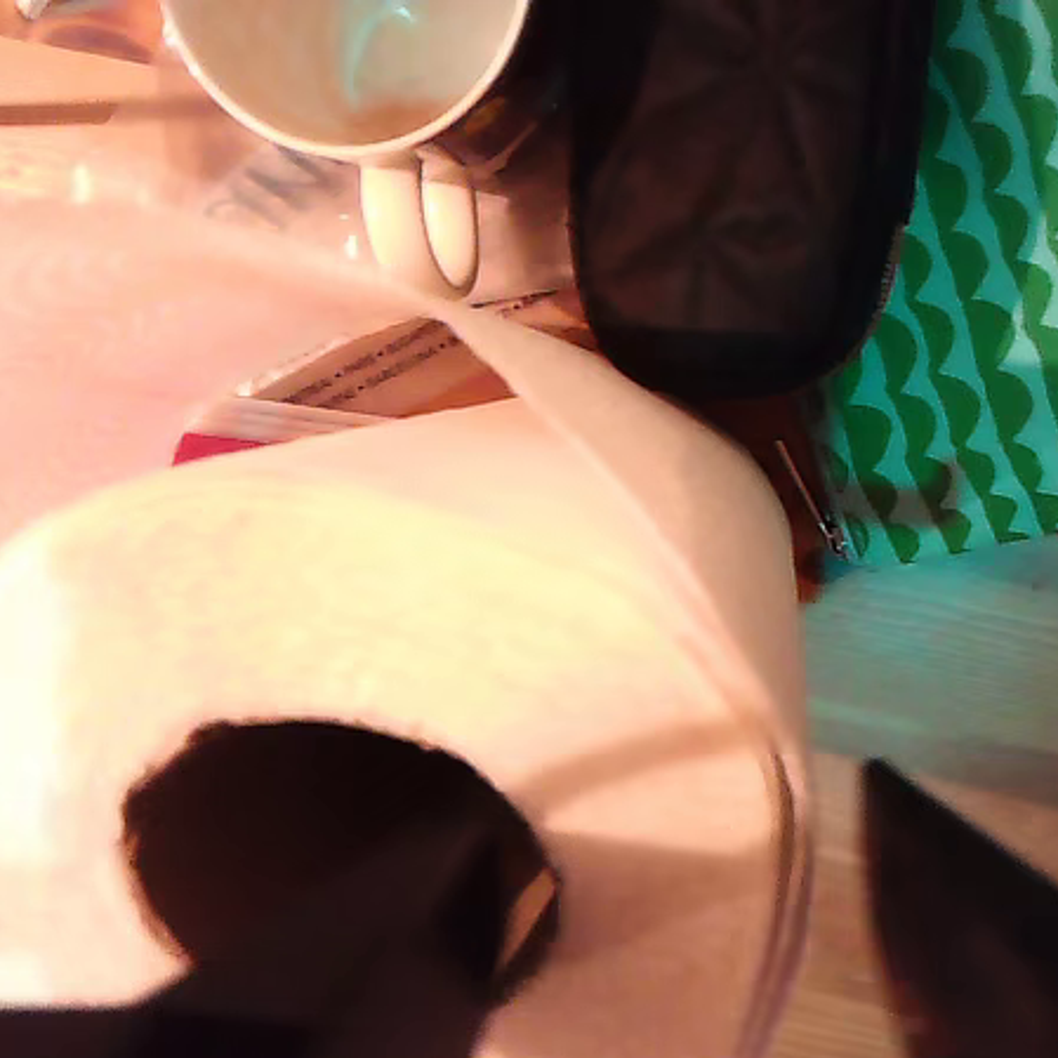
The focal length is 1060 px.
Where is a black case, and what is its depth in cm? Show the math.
Pixel: (745, 130)
Edges: (573, 200), (910, 200)
Size in the image = 910 - 573 = 337 px
Real size ≈ 8.1 cm
Depth = focal length · real size / size in the image = 1060 · 8.1 / 337 = 25.5 cm
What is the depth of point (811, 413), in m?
0.301
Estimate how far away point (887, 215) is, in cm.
24.8
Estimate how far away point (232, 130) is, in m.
0.310
